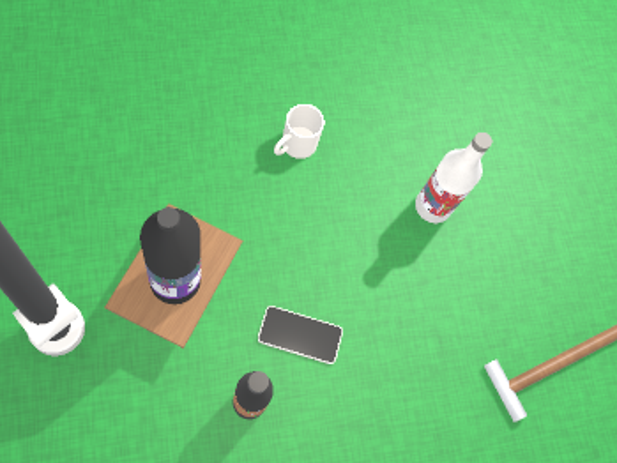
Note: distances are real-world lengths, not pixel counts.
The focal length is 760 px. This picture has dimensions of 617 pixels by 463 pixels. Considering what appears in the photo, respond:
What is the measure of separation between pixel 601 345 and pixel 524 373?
0.170 meters

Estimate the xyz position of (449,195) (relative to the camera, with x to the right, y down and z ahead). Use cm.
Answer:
(26.0, -6.7, 139.0)

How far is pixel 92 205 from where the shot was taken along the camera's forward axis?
4.742 feet

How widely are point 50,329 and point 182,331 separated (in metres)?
0.213

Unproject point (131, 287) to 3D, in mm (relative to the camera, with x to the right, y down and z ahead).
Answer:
(-304, 95, 1322)

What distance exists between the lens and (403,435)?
1.379m

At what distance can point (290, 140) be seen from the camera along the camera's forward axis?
1.477 meters

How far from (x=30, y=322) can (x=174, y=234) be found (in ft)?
1.057

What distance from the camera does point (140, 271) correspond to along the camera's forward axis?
1.333 metres

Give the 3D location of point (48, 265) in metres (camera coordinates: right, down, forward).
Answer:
(-0.473, 0.061, 1.397)

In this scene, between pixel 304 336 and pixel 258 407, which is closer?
pixel 258 407

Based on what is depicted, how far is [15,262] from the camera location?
1.049m

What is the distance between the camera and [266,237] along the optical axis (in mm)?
1468

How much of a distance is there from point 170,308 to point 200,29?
0.635 m

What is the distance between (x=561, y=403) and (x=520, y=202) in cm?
40.3

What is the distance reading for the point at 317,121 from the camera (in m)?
1.497

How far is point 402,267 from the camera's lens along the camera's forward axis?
1484 millimetres

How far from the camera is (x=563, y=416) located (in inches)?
56.19

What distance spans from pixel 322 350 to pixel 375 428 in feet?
0.538
